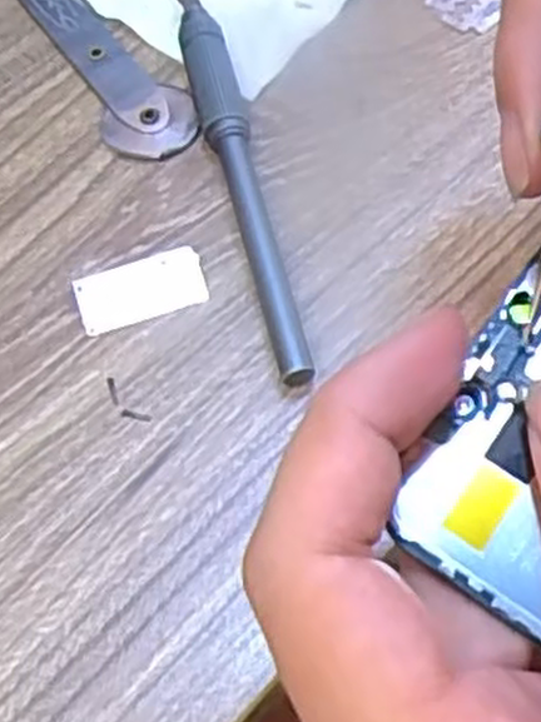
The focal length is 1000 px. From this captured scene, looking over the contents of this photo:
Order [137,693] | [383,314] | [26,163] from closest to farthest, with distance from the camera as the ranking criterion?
[137,693] → [383,314] → [26,163]

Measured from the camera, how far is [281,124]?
0.895ft

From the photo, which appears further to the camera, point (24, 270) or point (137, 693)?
point (24, 270)

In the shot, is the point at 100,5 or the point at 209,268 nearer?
the point at 209,268

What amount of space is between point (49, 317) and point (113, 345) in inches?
0.74

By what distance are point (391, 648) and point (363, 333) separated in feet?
0.370

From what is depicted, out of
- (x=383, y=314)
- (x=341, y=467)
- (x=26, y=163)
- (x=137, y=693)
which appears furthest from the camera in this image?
(x=26, y=163)

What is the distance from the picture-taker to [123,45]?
0.289m

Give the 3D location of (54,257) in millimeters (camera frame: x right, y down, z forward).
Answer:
(-55, -27, 255)

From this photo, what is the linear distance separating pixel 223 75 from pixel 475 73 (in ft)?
0.235

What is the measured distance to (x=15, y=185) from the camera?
0.877 ft

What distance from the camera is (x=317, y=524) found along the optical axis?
0.148m

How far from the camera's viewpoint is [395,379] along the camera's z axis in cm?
16.1

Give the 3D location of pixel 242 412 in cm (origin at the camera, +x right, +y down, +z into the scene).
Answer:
(-0.6, 1.2, 23.3)

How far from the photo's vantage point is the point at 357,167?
264 mm

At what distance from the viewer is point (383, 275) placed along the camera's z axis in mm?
248

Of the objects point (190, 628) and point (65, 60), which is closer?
point (190, 628)

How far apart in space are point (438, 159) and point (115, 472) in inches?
4.63

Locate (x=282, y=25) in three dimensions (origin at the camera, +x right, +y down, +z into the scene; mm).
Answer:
(3, -101, 290)

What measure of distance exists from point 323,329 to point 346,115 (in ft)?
0.223

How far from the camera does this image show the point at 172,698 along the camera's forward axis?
20.5cm

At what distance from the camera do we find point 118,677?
0.207 metres

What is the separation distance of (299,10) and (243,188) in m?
0.073
